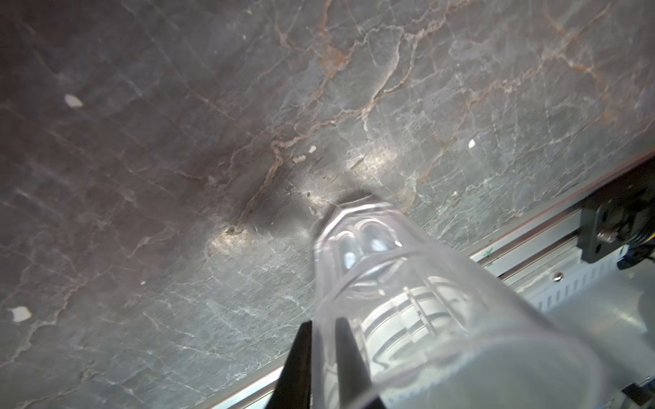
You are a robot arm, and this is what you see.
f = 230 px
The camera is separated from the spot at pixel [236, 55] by 9.6 cm.
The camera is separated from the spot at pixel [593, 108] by 16.0 cm.
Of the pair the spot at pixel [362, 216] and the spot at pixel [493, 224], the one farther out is the spot at pixel [493, 224].
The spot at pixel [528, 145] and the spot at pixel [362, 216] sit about 12.5 cm from each other.
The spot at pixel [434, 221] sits 15.9 cm from the camera.
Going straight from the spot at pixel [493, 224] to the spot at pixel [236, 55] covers 19.8 cm.
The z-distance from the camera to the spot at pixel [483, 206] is 16.6 cm.
